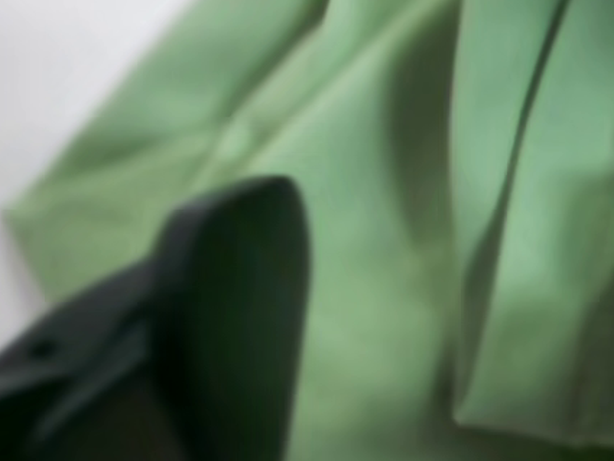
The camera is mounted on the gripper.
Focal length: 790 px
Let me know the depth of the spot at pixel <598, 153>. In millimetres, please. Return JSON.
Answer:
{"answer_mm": 123}
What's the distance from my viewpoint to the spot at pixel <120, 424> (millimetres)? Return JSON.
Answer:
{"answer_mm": 85}
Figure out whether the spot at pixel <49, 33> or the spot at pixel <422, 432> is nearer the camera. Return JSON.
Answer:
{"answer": "spot at pixel <422, 432>"}
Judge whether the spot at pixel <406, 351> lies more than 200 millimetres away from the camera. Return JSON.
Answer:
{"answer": false}
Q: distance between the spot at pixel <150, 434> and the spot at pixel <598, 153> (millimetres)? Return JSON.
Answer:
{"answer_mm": 80}
